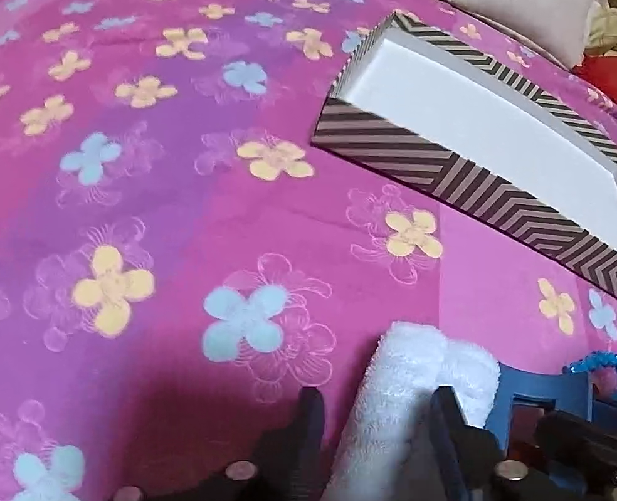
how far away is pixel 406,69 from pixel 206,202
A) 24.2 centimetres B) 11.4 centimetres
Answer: A) 24.2 centimetres
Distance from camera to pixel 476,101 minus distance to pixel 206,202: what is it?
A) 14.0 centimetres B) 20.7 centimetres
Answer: A) 14.0 centimetres
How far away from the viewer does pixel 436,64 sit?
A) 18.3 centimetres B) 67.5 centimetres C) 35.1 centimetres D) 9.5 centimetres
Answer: C) 35.1 centimetres
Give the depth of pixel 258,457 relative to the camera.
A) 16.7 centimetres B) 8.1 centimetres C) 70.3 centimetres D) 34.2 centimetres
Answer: B) 8.1 centimetres
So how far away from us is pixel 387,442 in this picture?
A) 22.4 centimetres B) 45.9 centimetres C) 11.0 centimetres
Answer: C) 11.0 centimetres
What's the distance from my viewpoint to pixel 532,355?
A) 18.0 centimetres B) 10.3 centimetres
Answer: A) 18.0 centimetres
